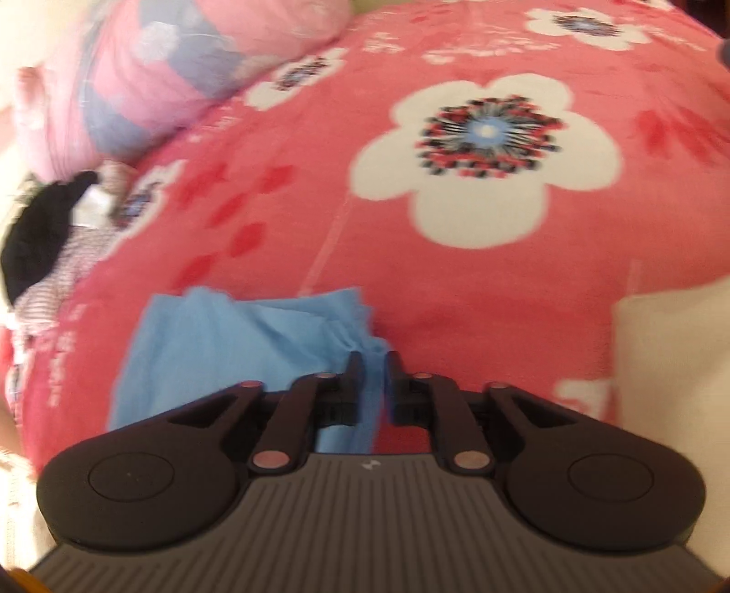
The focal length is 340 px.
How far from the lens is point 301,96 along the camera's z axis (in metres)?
0.495

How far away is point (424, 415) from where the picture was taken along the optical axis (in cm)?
8.8

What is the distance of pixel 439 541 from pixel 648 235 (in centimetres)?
21.6

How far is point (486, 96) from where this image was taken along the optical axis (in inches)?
11.88

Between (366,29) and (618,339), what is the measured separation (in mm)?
853

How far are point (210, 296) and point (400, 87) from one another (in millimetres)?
334

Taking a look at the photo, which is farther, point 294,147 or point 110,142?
point 110,142

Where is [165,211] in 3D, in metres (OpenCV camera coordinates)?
(-0.311, -0.108, 0.444)

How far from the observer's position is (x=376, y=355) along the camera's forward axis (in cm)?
15.1

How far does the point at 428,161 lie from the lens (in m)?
0.273

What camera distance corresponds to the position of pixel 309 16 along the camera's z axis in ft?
1.971

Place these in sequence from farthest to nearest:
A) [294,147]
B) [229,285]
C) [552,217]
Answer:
[294,147]
[229,285]
[552,217]

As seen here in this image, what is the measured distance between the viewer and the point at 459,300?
0.615 ft

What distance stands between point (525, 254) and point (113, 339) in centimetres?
41.2

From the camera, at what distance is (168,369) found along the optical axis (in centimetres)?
20.2

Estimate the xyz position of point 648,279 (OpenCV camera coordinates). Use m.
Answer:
(0.158, -0.002, 0.147)

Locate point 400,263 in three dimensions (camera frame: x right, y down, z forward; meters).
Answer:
(0.020, -0.013, 0.222)

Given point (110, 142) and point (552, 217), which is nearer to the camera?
point (552, 217)

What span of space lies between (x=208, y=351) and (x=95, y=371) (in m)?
0.237

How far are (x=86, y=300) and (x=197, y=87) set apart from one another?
51.6cm

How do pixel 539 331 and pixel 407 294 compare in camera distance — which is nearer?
pixel 539 331

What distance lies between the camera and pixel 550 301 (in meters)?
0.165

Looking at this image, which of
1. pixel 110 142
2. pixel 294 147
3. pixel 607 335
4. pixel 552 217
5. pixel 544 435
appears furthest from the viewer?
pixel 110 142
